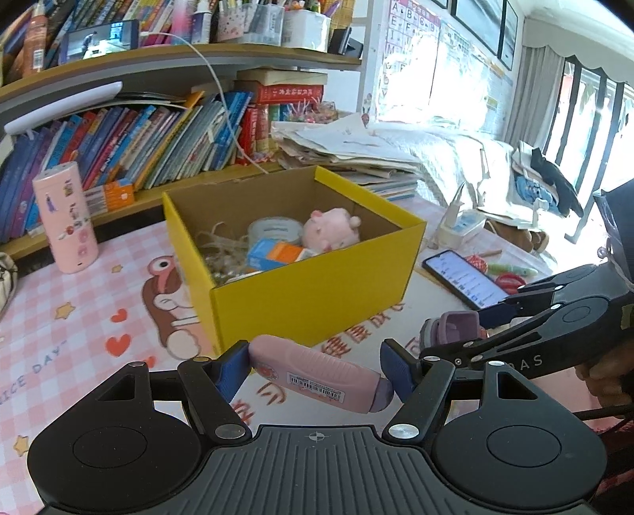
**From the camera, how far is point [457, 356] in cm?**
16.4 cm

**Please compute the straight-line distance between point [279, 398] and point [457, 356]. Use cm.**
16.4 cm

**what is distance of point [279, 398] to the camera
Use cm.**
25.4 cm

**Depth check: is point [139, 339] in front of point [263, 72] from the camera's point of view?**
Yes

**Is distance camera to point [274, 145] smaller than 31 cm?**
No

**I need to know if point [273, 107] is closer than 50 cm to the camera.**
No

